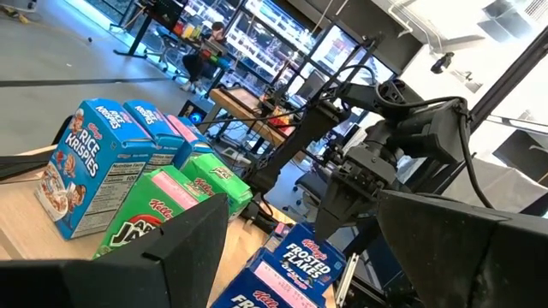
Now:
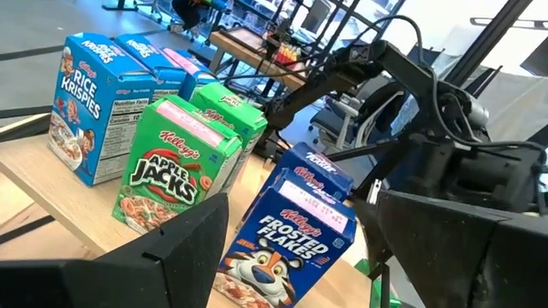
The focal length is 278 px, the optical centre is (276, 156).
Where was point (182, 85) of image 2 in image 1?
[178, 151]
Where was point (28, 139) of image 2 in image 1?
[17, 185]
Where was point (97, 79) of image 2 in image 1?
[101, 141]
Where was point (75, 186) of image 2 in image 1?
[52, 237]
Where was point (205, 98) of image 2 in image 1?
[197, 168]
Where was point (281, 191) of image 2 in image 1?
[256, 272]
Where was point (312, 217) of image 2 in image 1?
[283, 302]
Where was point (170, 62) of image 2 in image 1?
[171, 130]
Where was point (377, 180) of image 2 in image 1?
[354, 254]
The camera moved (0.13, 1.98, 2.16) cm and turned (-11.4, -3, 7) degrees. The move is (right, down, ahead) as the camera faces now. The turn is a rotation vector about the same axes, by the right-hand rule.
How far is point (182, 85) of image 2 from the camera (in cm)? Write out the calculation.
Same point in image 1: (178, 151)
Lens distortion: small
With the camera's turn undone = (178, 151) rotated by (11.4, 3, -7) degrees = (189, 107)
Shift in y = 107 − 85 = 22 px
Pixels from centre = 107 − 156 = -49 px
Depth = (focal length × move down − pixels from centre × move ahead) ÷ shift = (278 × 1.98 − (-49) × 2.16) ÷ 22 = (550.44 − (-105.84)) ÷ 22 = 656.28 ÷ 22 = 29.8 cm
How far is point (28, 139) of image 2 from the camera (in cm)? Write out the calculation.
Same point in image 1: (17, 185)
Lens distortion: small
With the camera's turn undone = (17, 185) rotated by (11.4, 3, -7) degrees = (47, 158)
Shift in x = 47 − 28 = 19 px
Pixels from centre = 47 − 276 = -229 px
Depth = (focal length × move right − pixels from centre × move ahead) ÷ shift = (278 × 0.13 − (-229) × 2.16) ÷ 19 = (36.14 − (-494.64)) ÷ 19 = 530.78 ÷ 19 = 27.9 cm
